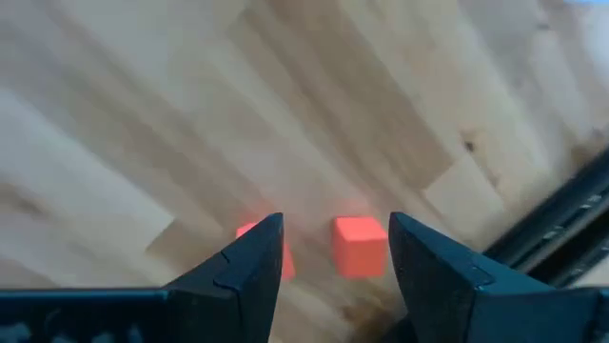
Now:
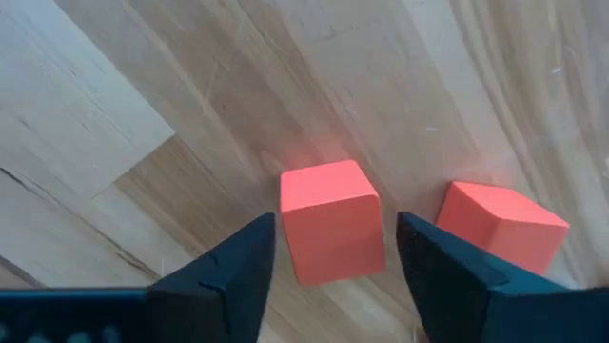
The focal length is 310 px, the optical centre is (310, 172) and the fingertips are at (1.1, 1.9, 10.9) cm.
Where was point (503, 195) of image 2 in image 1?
[365, 222]
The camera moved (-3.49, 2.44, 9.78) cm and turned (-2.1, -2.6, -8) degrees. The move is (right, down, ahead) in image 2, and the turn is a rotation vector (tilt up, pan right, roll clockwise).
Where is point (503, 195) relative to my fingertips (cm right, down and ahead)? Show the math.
In image 1: (365, 222)
Lens distortion: small
Without the rotation = (365, 222) rotated by (2.1, 2.6, 8) degrees = (372, 219)
Parallax in x = 372 - 503 = -131 px
Pixels from centre = 372 - 310 = 62 px
Depth = (focal length * move right - pixels from centre * move ahead) / parallax = (310 * (-3.49) - 62 * 9.78) / (-131) = (-1081.9 - 606.36) / (-131) = -1688.26 / (-131) = 12.9 cm
Right of the camera = (x - centre x) * depth / focal length = (503 - 310) * 12.9 / 310 = 8.0 cm
Down from the camera = (y - centre y) * depth / focal length = (195 - 172) * 12.9 / 310 = 1.0 cm
From the fingertips = (right, down, depth) - fingertips = (8.0, 1.0, 12.9) - (1.1, 1.9, 10.9) = (6.9, -0.9, 2.0) cm
Between the fingers? no
